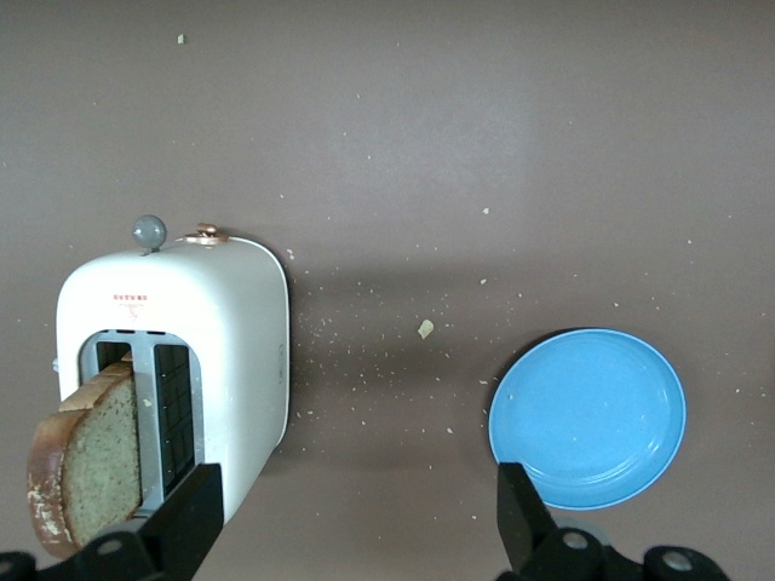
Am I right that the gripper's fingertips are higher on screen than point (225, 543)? yes
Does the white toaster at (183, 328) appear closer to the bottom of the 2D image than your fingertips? no
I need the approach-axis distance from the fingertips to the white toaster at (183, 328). approx. 159 millimeters
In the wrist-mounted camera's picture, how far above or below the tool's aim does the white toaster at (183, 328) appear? up 26 millimeters
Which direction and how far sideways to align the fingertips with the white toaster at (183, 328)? left 133 millimeters
